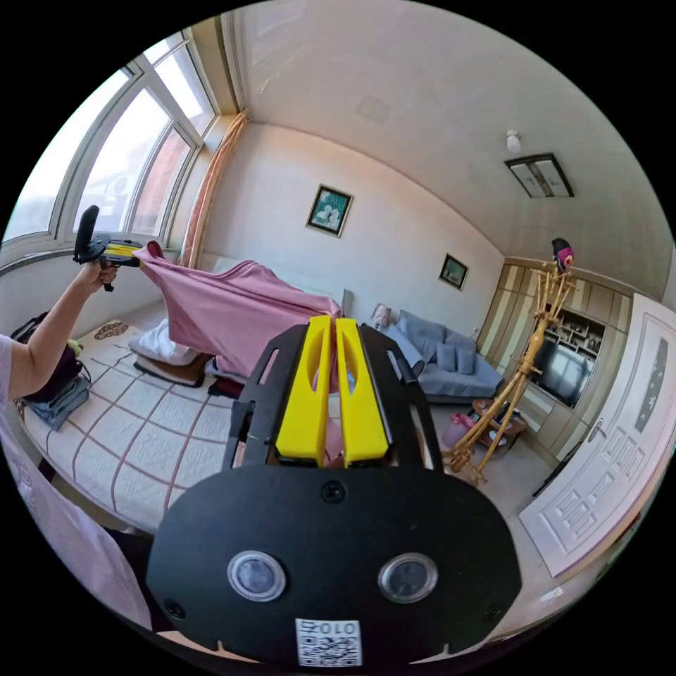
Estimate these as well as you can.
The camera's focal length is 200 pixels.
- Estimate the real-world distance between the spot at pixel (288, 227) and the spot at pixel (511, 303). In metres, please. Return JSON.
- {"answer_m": 4.120}
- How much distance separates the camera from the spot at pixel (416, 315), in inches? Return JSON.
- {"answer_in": 117.6}
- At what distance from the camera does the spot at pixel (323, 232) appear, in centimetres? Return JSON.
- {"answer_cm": 231.2}
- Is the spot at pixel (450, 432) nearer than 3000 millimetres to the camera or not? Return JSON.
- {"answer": true}
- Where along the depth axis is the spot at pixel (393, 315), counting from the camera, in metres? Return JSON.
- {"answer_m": 2.897}
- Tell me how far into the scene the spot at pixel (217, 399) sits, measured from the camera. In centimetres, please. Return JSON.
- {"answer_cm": 76.5}
